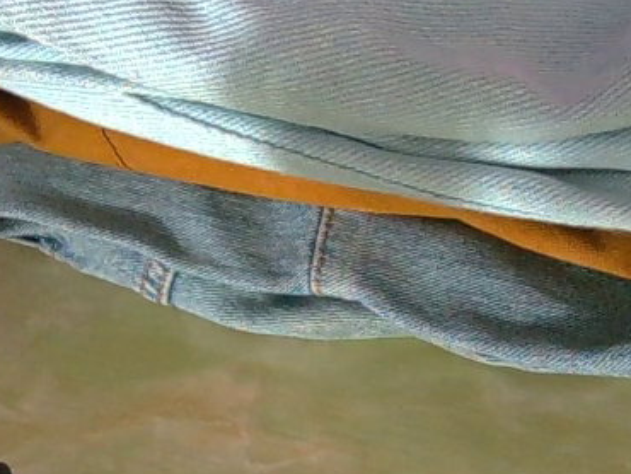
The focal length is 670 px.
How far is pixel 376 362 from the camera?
0.673ft

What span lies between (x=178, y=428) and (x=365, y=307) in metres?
0.07

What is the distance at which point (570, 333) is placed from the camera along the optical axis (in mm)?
176

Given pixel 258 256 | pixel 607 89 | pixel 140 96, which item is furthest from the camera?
pixel 258 256

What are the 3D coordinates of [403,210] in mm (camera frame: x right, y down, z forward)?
(23, -7, 175)

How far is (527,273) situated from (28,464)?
0.15m

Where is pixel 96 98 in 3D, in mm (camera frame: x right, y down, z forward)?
(-53, -34, 166)

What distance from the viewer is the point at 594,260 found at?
0.16m

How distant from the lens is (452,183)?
15.3 centimetres

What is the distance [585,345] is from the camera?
0.17 meters

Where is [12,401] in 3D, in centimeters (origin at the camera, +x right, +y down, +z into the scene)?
(-9.4, 5.1, 20.9)

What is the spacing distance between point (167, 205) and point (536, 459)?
5.14 inches

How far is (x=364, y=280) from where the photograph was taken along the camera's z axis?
19.1cm

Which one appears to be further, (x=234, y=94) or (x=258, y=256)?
(x=258, y=256)

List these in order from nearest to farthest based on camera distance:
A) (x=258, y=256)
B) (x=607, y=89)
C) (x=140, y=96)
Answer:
(x=607, y=89), (x=140, y=96), (x=258, y=256)

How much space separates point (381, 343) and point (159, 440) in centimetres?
7.2

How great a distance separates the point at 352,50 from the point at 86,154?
99 mm

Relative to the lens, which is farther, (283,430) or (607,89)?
(283,430)

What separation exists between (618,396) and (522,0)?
113mm

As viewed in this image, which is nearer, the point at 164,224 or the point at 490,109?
the point at 490,109

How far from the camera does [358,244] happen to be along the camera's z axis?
0.647ft

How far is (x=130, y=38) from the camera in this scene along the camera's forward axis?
0.445ft

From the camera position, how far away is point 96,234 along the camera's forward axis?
202 mm
